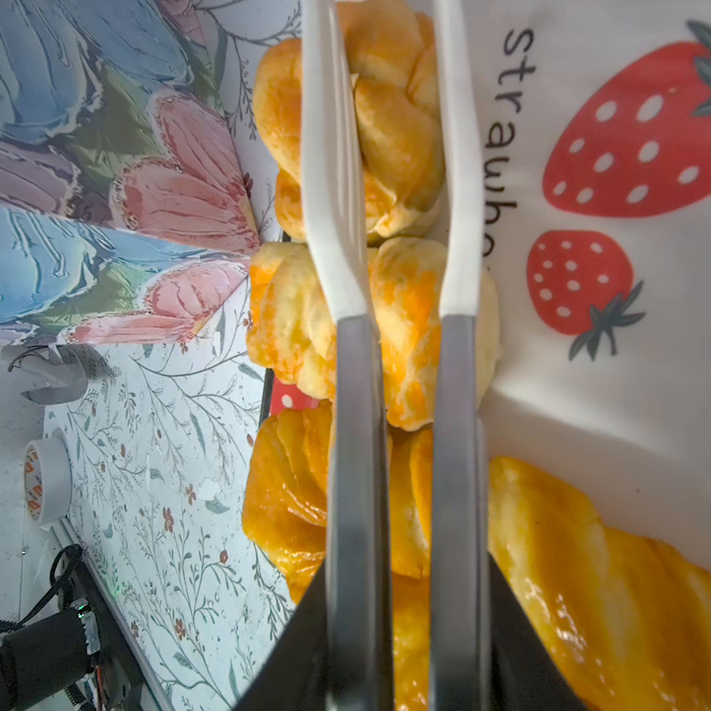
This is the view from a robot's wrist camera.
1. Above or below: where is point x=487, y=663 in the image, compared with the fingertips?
below
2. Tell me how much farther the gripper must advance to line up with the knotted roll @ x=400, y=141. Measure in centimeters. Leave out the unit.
7.9
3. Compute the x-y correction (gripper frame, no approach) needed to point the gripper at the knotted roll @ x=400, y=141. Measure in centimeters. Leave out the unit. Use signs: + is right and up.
[-0.1, 8.5]
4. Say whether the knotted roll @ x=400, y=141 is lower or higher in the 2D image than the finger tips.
higher
